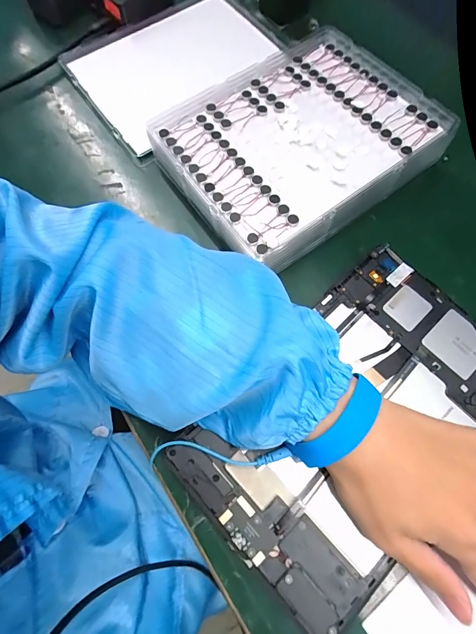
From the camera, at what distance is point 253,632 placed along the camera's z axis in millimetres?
215

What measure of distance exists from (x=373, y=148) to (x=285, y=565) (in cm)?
32.2

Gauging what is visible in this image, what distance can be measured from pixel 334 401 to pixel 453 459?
0.082m

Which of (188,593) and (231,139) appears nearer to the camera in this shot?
(231,139)

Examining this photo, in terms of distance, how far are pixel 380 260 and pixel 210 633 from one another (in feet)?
3.216

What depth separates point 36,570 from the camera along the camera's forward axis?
29.6cm

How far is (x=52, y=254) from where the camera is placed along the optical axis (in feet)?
0.665

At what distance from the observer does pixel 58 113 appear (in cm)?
35.9

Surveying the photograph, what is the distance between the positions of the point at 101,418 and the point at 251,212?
0.306m

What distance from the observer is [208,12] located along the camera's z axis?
1.427 ft

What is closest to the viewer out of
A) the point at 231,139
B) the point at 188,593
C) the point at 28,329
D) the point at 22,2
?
the point at 28,329

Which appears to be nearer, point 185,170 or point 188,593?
point 185,170

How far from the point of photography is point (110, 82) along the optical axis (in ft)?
1.532

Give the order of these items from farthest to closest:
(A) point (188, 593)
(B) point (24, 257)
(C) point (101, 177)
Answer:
1. (A) point (188, 593)
2. (C) point (101, 177)
3. (B) point (24, 257)

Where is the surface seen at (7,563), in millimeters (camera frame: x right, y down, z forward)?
(-171, 183, 256)

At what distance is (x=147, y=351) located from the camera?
21.2cm

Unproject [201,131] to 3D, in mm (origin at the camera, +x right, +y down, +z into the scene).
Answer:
(-32, -164, 304)

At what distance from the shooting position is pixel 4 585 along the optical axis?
9.51 inches

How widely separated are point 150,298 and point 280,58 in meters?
0.277

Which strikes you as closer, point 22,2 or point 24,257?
point 24,257

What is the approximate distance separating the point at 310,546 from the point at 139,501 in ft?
0.779

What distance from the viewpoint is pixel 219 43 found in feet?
1.637

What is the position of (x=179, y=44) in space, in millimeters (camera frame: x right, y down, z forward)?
(-78, -363, 458)
